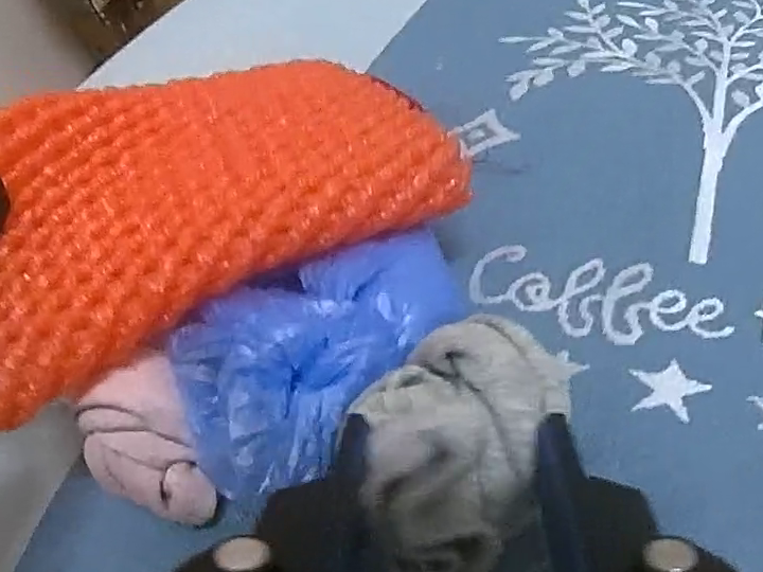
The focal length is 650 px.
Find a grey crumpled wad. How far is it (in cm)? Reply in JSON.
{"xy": [455, 463], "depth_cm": 11.7}
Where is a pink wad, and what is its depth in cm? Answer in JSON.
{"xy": [137, 442], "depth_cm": 14.3}
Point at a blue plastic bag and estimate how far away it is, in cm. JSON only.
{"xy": [296, 368], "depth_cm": 14.5}
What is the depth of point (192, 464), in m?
0.15
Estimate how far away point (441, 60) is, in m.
0.30
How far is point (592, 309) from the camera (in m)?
0.18
